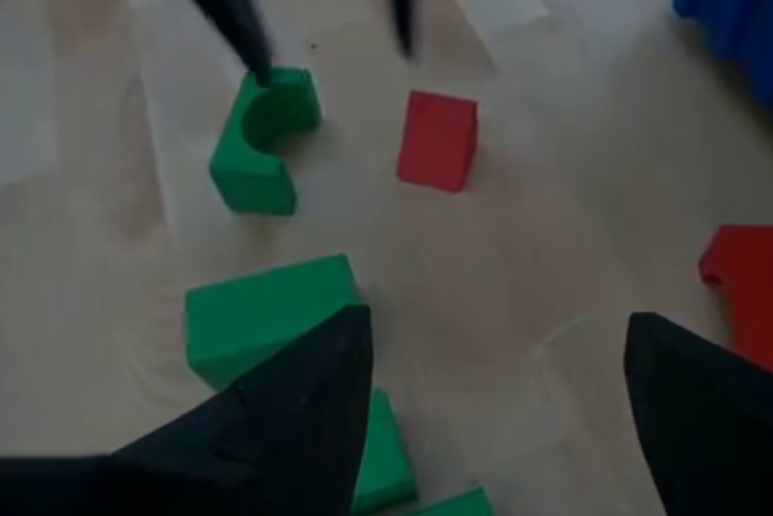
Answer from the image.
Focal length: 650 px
would 50 millimetres of forward travel leave the gripper short of the red block at (758, 263)
A: No
B: Yes
-> B
Along the line the hand is pointing, how far ahead of the fingertips does the green arch block at (274, 113) lie?
A: 109 millimetres
B: 369 millimetres
C: 201 millimetres
D: 679 millimetres
-> C
how far left-right is the green arch block at (274, 113) relative to the hand
A: right: 85 millimetres
B: left: 85 millimetres
-> B
Could you work out how far sideways the hand needs to shift to line up with the red block at (758, 263)?
A: left: 104 millimetres
B: right: 104 millimetres
-> B
